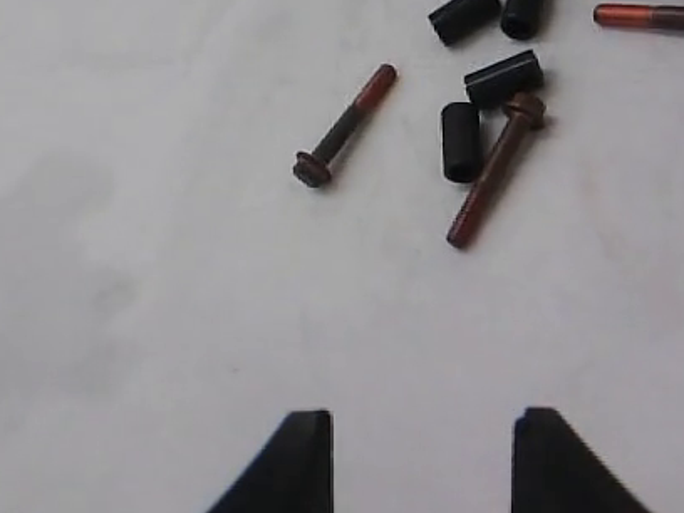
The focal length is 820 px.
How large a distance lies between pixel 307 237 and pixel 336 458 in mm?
110

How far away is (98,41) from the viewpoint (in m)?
0.562

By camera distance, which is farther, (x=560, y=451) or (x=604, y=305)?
(x=604, y=305)

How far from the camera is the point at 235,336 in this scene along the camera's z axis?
392 mm

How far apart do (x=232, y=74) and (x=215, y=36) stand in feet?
0.131

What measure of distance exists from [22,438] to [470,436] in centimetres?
23.3

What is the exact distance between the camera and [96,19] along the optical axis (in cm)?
57.6

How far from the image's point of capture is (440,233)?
0.365 meters

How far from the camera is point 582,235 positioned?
33.2 centimetres

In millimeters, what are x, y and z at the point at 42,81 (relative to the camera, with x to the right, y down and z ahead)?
(-199, -118, 569)

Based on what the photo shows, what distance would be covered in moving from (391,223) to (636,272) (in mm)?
115

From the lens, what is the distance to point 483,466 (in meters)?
0.309

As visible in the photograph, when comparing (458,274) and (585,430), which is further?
(458,274)

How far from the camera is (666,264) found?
31.0 cm

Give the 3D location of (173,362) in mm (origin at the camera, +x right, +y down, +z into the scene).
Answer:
(-79, 50, 403)

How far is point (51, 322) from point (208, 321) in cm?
10.3

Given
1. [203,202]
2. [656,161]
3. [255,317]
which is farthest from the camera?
[203,202]

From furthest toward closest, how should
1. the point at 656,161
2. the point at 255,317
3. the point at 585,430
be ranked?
the point at 255,317 → the point at 656,161 → the point at 585,430

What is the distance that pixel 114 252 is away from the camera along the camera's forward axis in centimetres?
45.8

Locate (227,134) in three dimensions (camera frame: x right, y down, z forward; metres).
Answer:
(-0.063, -0.067, 0.460)

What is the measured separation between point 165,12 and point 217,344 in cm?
25.5

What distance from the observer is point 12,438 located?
430 mm

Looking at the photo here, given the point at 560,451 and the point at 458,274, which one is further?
the point at 458,274
